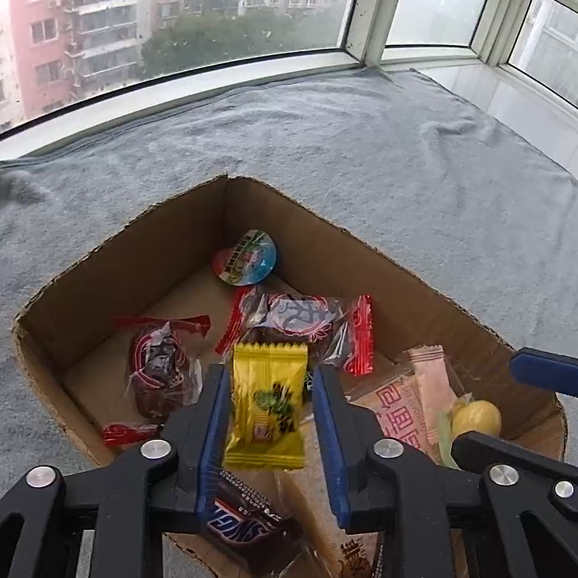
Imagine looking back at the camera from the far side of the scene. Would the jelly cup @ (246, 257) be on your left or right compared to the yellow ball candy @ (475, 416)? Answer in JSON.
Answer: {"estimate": "right"}
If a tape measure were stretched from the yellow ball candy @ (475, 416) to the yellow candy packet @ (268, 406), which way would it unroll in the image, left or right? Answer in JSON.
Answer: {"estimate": "left"}
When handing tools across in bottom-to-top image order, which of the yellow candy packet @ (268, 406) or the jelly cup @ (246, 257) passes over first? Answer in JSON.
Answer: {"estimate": "the yellow candy packet"}
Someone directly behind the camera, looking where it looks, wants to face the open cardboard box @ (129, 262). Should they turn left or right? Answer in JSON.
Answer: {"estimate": "left"}
